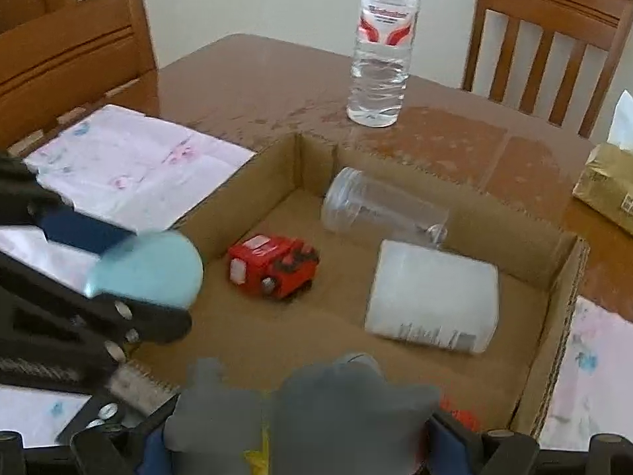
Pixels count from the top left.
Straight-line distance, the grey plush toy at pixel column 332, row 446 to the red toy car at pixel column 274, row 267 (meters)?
About 0.219 meters.
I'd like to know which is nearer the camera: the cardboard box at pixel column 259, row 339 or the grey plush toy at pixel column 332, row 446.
The grey plush toy sits closer.
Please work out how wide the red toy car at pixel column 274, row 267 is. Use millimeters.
Approximately 60 millimeters.
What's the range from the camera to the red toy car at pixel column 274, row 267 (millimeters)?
Roughly 327 millimeters from the viewpoint.
